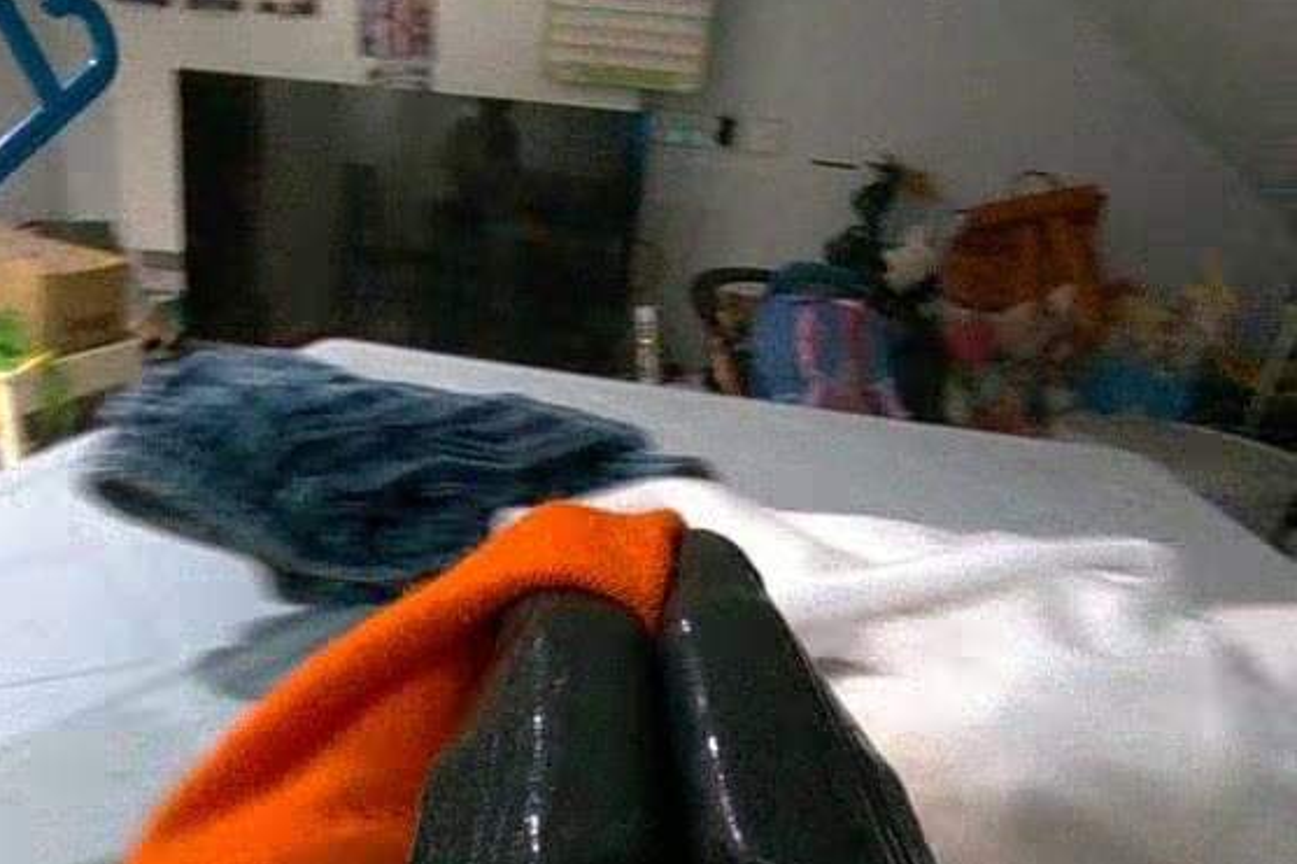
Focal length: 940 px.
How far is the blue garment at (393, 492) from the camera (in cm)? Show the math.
Real size ≈ 9.4 cm
Endpoints: (373, 599), (414, 386)
Size in the image = √((414 − 373)² + (599 − 386)²) = 217 px
Depth = focal length × real size / size in the image = 940 × 9.4 / 217 = 40.7 cm
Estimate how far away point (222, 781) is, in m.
0.096
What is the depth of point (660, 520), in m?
0.094
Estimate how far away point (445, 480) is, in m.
0.422
